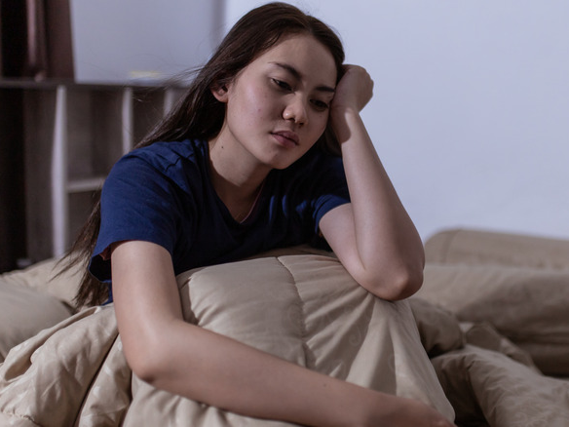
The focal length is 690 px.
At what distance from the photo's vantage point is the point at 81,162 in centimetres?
274

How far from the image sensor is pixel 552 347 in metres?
1.62

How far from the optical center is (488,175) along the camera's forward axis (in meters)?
2.87

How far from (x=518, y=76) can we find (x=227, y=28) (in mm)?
1572

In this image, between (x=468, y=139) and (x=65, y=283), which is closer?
(x=65, y=283)

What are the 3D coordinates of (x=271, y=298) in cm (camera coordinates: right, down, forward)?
(-2, 12, 97)

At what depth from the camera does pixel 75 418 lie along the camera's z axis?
940mm

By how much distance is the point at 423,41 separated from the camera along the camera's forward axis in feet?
9.74

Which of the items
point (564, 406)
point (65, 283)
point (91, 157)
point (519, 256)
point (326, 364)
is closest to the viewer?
point (326, 364)

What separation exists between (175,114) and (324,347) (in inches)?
23.2

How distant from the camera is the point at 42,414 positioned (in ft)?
2.99

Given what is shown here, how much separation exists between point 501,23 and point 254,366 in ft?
7.55

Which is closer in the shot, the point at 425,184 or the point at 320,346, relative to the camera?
the point at 320,346

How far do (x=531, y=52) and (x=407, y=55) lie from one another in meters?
0.54

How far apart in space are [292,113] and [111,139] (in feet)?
5.88

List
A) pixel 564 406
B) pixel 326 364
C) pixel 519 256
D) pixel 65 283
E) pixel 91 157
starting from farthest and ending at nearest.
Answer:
pixel 91 157, pixel 519 256, pixel 65 283, pixel 564 406, pixel 326 364

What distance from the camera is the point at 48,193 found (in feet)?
8.23

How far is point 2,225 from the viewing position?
8.11 ft

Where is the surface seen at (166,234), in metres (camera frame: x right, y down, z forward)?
(-0.18, 0.03, 1.04)

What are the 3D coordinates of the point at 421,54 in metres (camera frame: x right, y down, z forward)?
(0.59, -0.69, 2.99)

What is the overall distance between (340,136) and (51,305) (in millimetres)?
696

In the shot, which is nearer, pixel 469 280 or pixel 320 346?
pixel 320 346

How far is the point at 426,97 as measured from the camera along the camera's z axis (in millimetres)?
2999
